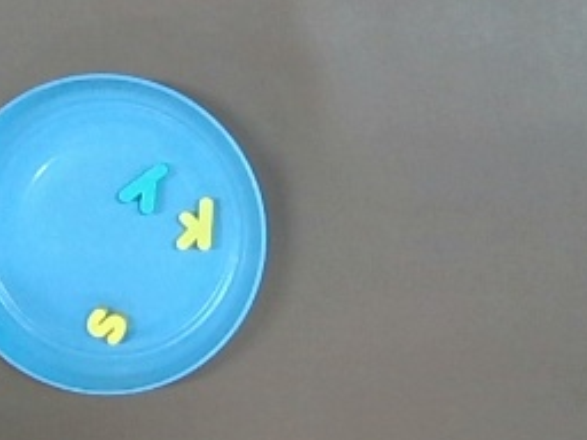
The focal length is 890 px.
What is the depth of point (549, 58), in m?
0.557
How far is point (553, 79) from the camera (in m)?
0.558
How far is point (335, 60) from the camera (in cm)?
55.5
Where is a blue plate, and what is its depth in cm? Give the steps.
Location: (35, 244)
Edges: (104, 74), (104, 395)
Size in the image = 395 - 74 = 321 px
Actual size ~ 20.0 cm
Depth = focal length * actual size / size in the image = 890 * 20.0 / 321 = 55.5 cm
